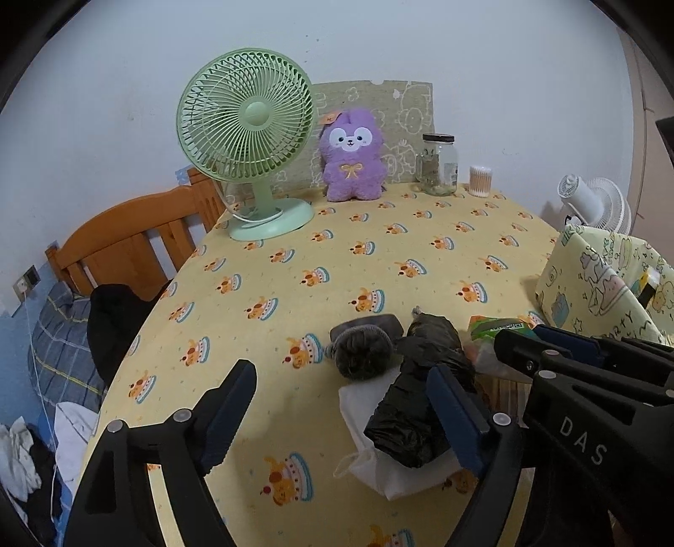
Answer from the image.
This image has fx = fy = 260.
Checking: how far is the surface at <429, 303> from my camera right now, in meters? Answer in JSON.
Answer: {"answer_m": 0.257}
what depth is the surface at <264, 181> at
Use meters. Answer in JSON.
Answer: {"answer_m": 0.429}
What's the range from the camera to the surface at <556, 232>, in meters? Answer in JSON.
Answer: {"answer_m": 0.362}
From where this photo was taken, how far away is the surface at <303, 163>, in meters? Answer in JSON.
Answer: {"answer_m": 0.577}
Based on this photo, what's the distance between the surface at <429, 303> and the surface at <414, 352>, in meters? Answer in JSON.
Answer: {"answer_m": 0.135}
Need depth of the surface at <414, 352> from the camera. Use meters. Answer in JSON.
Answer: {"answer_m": 0.135}
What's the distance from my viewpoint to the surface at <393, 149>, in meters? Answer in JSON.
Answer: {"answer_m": 0.564}
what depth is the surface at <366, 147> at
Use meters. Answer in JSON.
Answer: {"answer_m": 0.477}
